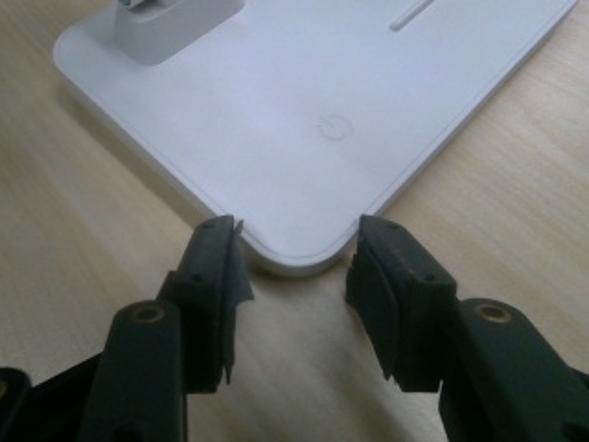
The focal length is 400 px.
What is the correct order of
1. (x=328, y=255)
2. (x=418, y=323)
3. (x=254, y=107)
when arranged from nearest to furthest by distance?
(x=418, y=323) → (x=328, y=255) → (x=254, y=107)

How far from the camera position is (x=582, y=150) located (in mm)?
140

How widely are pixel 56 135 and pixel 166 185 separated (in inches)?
1.91

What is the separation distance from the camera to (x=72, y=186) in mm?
127

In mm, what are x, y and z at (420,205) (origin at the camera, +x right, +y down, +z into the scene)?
(39, -5, 128)

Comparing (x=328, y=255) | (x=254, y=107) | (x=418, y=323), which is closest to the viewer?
(x=418, y=323)

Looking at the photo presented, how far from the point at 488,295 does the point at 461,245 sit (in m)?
0.016

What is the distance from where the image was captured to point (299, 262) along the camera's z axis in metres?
0.096

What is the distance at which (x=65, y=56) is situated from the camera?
12.9 centimetres

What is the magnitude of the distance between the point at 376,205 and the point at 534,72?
0.102 metres

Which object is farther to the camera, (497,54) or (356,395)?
(497,54)

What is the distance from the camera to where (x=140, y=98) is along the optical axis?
0.120 metres

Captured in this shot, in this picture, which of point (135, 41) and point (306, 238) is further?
point (135, 41)

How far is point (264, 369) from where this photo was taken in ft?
0.341

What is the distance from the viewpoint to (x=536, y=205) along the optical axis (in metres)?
0.129

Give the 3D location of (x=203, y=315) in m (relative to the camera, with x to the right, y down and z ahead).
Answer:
(-0.015, 0.016, 0.066)

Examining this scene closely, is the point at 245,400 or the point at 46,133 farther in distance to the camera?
the point at 46,133

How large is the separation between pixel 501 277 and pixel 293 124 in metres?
0.073

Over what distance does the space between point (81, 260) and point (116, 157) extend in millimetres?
38

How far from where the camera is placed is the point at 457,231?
0.124 meters

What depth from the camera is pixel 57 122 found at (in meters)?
0.139

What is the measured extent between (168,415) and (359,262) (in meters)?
0.053

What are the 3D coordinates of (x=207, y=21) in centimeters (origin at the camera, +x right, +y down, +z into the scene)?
(-3.1, -7.0, 13.8)
